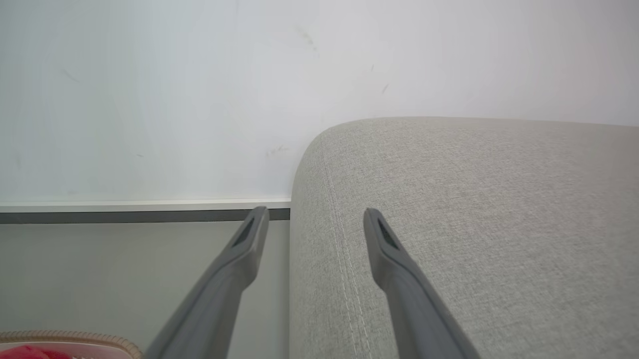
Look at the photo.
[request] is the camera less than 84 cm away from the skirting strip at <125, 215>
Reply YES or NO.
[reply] YES
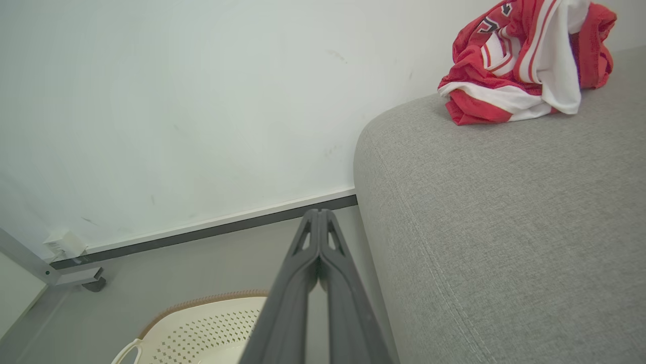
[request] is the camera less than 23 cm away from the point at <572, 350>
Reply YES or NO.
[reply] YES
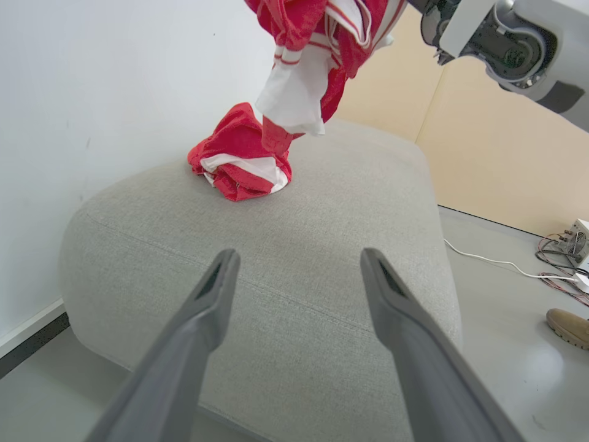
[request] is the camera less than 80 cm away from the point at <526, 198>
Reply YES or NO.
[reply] NO
